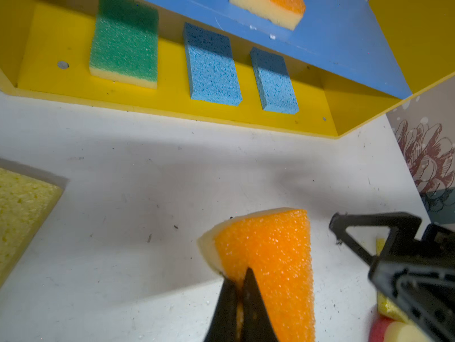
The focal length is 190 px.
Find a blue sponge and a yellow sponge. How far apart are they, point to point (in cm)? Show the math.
Blue sponge: pixel (209, 61), depth ~ 28.8 cm
Yellow sponge: pixel (10, 201), depth ~ 15.5 cm
Offset in the image plane ~ 22.5 cm
Depth offset = 28.8 - 15.5 = 13.3 cm
Distance = sqrt(offset in the image plane**2 + depth offset**2) = sqrt(22.5**2 + 13.3**2) = 26.1 cm
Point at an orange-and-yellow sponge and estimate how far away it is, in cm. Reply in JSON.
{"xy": [283, 12], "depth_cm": 17.4}
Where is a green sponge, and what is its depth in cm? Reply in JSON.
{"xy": [124, 45], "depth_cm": 22.8}
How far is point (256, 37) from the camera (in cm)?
17.4
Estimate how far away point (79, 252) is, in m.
0.17
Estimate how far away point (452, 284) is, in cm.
10.0
